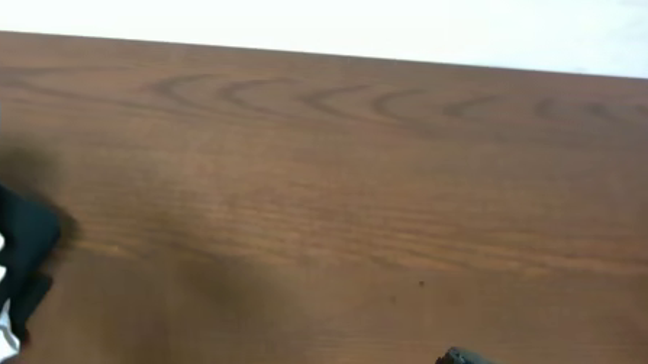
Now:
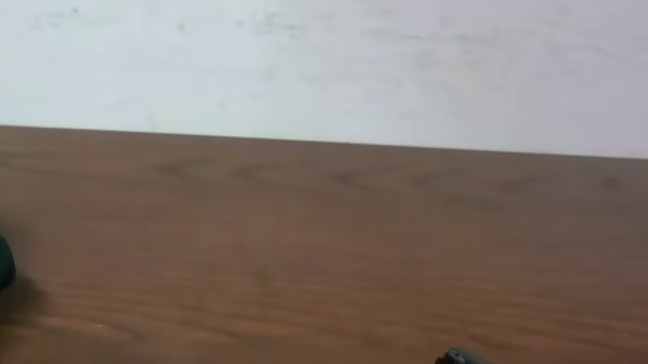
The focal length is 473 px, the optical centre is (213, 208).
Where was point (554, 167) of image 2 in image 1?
[502, 86]
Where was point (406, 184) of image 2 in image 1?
[364, 108]
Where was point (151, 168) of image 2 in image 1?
[147, 89]
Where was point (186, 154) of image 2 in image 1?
[177, 70]
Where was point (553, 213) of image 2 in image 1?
[478, 142]
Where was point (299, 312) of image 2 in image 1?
[256, 236]
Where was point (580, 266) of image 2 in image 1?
[477, 196]
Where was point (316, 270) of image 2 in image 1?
[274, 199]
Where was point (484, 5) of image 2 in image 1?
out of view
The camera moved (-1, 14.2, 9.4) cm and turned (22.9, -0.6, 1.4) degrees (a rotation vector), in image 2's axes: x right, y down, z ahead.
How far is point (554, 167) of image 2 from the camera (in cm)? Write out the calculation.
In image 1: (502, 86)
Lens distortion: small
With the camera's turn undone = (502, 86) rotated by (-22.9, 0.6, -1.4) degrees = (501, 271)
Parallax in y = 271 − 167 = 104 px
Pixels from centre = 271 − 208 = 63 px
Depth = (focal length × move down − pixels from centre × move ahead) ÷ parallax = (473 × 14.2 − 63 × 9.4) ÷ 104 = (6716.6 − 592.2) ÷ 104 = 6124.4 ÷ 104 = 58.9 cm
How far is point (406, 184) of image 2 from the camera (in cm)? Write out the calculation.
In image 1: (364, 108)
Lens distortion: small
With the camera's turn undone = (364, 108) rotated by (-22.9, 0.6, -1.4) degrees = (369, 296)
Parallax in y = 296 − 184 = 112 px
Pixels from centre = 296 − 208 = 88 px
Depth = (focal length × move down − pixels from centre × move ahead) ÷ parallax = (473 × 14.2 − 88 × 9.4) ÷ 112 = (6716.6 − 827.2) ÷ 112 = 5889.4 ÷ 112 = 52.6 cm
